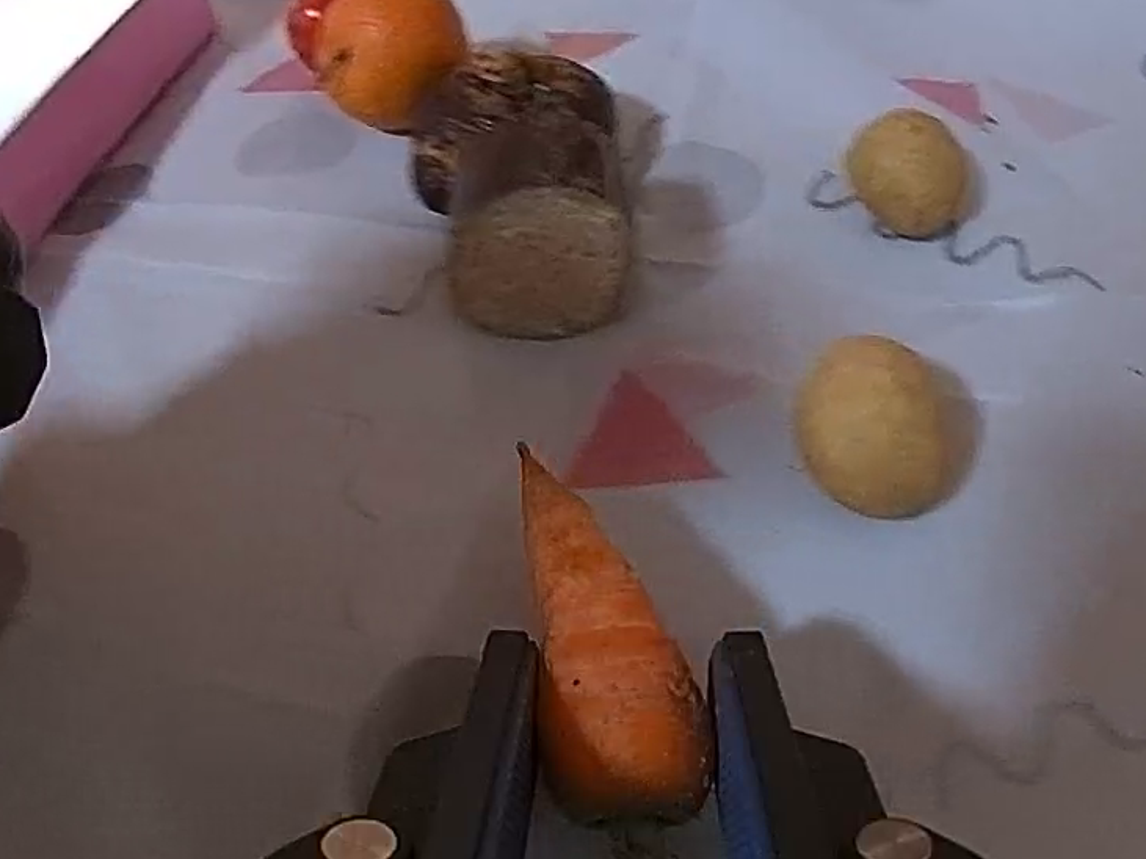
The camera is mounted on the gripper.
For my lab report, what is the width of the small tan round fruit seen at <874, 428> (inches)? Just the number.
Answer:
1
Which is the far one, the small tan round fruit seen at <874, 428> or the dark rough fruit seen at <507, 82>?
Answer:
dark rough fruit
